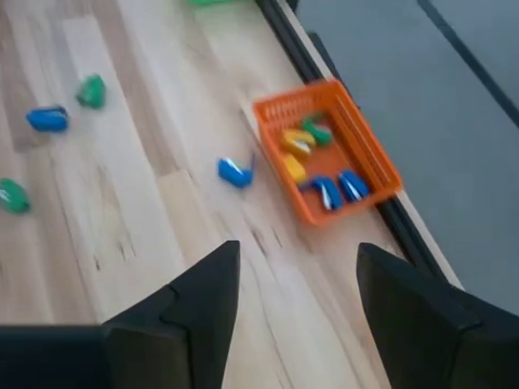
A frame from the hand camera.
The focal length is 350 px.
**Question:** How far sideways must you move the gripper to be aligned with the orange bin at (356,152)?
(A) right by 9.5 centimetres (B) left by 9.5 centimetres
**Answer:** A

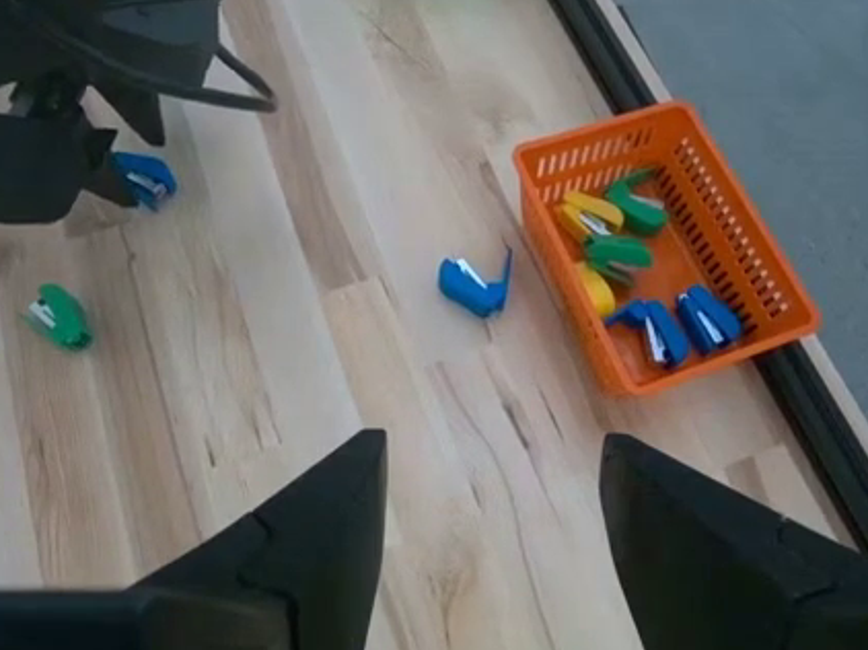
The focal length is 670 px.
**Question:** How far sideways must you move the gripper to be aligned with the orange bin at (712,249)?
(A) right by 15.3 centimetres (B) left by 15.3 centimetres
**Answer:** A

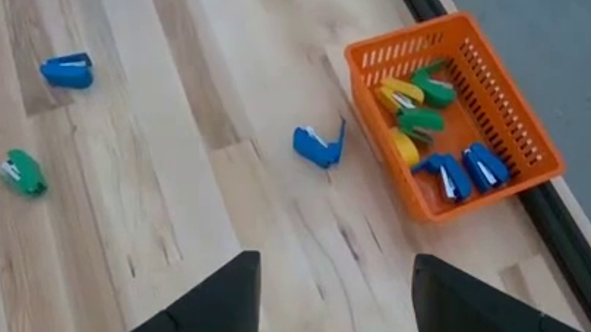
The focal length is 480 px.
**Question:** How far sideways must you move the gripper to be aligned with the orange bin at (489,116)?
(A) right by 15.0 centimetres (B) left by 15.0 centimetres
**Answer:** A

